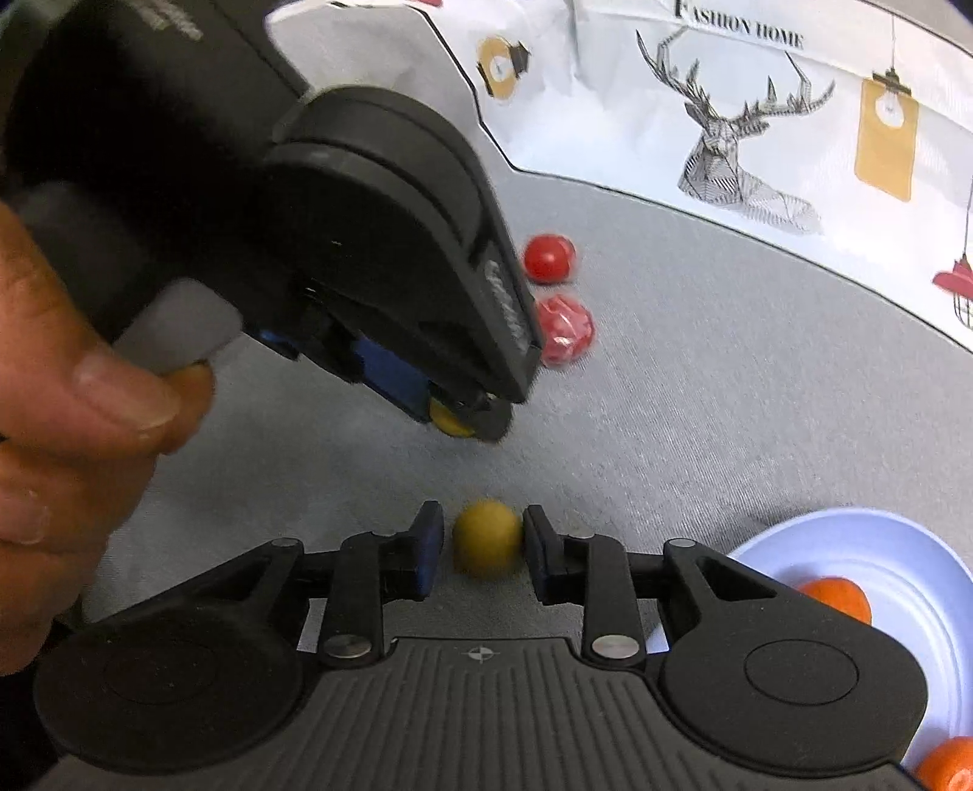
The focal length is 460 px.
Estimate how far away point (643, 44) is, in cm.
30.7
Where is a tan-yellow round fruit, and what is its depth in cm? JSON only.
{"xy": [488, 531], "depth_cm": 14.7}
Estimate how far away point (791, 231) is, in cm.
26.5
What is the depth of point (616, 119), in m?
0.35
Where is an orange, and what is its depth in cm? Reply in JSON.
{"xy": [836, 591], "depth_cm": 10.9}
